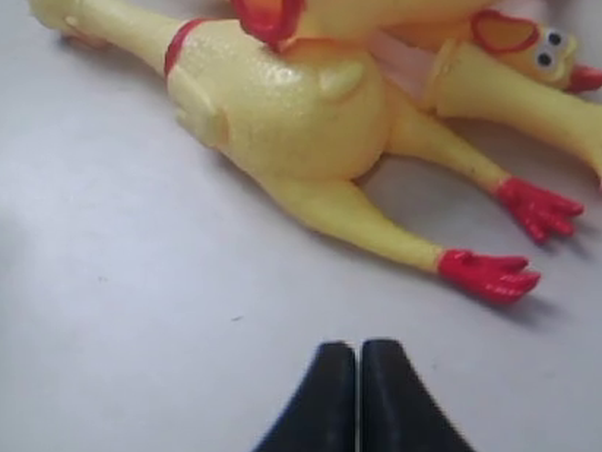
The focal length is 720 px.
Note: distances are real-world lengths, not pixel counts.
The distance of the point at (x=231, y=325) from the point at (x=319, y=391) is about 263mm.
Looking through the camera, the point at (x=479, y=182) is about 362mm away.
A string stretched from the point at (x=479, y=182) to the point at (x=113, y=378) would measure 204mm.
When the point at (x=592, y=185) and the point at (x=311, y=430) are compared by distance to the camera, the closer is the point at (x=311, y=430).
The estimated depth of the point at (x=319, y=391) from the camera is 98mm.
